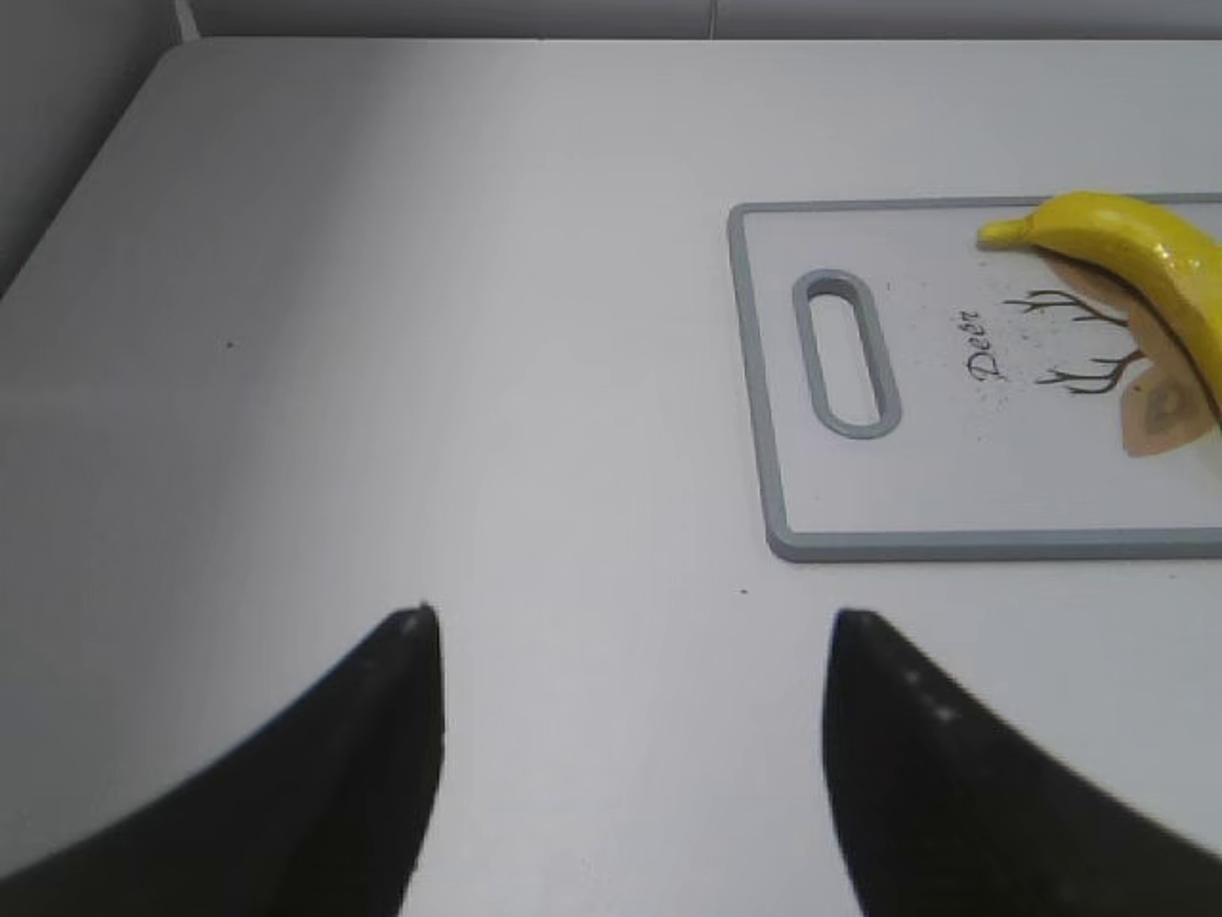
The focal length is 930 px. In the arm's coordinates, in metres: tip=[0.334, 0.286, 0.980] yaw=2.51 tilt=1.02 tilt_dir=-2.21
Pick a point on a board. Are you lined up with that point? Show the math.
Board: at (781, 384)
Where the gripper would land if lowered straight down: below the image
Offset right in the image ~ 0.076 m
Offset up in the image ~ 0.242 m
Image right, in the arm's axes = (cos(yaw), sin(yaw)) = (cos(2.51), sin(2.51)) = (-0.807, 0.590)
Image up, in the arm's axes = (-sin(yaw), cos(yaw)) = (-0.590, -0.807)
Move = offset right * image right + offset up * image up = 0.076 * (-0.807, 0.590) + 0.242 * (-0.590, -0.807) = (-0.204, -0.150) m
Goal = tip + move = (0.334, 0.286) + (-0.204, -0.150) = (0.130, 0.136) m
Distance to move = sqrt((-0.204)**2 + (-0.150)**2) = 0.253 m
Lined up (within 0.02 m)? 0.253 >= 0.02, so no
